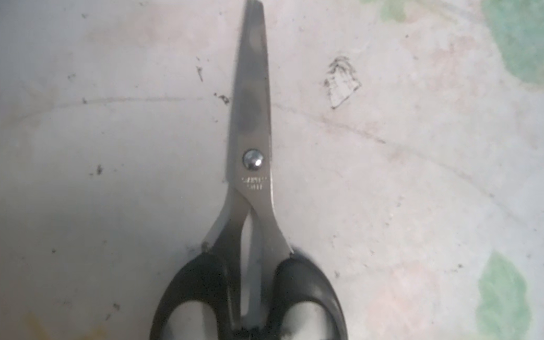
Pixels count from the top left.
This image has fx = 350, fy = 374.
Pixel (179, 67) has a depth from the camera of 9.3 cm.
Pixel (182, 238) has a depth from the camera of 10.2 cm.
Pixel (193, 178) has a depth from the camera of 9.9 cm.
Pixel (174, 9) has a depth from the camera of 9.0 cm.
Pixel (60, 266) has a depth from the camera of 10.0 cm.
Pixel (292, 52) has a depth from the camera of 9.6 cm.
